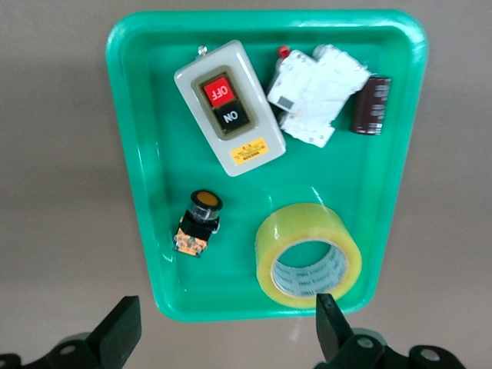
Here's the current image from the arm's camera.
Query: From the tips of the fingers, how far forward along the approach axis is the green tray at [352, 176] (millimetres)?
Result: around 161 millimetres
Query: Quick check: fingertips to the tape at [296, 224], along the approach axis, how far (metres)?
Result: around 0.140 metres
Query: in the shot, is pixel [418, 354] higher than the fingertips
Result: no
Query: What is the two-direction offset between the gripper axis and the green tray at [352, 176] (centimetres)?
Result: right by 12.2 centimetres, then up by 6.1 centimetres
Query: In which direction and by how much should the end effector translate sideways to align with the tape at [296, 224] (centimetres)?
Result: right by 5.9 centimetres
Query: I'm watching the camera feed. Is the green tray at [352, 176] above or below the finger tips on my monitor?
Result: above
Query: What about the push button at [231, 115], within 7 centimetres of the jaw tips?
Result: no
